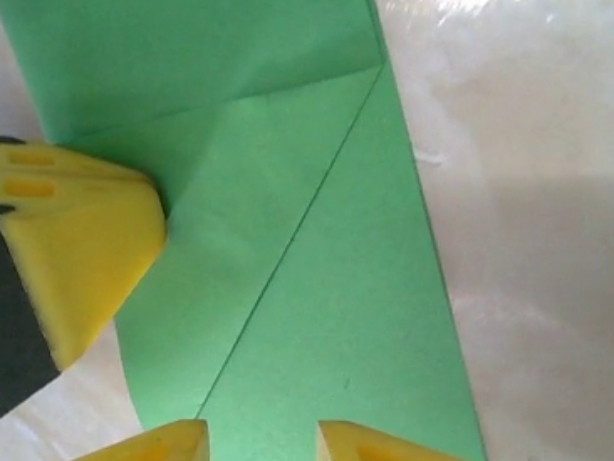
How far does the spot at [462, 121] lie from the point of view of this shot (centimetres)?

10.3 cm

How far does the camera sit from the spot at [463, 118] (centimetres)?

10.3 cm

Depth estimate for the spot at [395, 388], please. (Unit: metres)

0.131 m

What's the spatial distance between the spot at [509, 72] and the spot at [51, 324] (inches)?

3.6 in

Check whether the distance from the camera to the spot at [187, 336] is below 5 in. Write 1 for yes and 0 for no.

0

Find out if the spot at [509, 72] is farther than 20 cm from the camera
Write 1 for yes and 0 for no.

0

